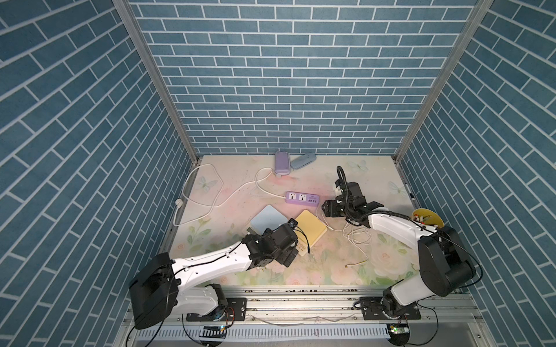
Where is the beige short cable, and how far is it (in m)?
(364, 261), 0.860 m
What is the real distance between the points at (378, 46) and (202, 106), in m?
0.80
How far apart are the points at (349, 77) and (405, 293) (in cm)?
82.0
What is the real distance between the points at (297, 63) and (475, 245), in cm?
95.5
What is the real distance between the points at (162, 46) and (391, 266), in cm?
124.9
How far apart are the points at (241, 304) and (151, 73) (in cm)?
96.1
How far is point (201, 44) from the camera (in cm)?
81.4
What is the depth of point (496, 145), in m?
0.69
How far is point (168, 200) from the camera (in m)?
1.00
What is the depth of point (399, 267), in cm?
84.9
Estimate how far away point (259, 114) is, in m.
1.05
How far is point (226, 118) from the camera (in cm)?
106.9
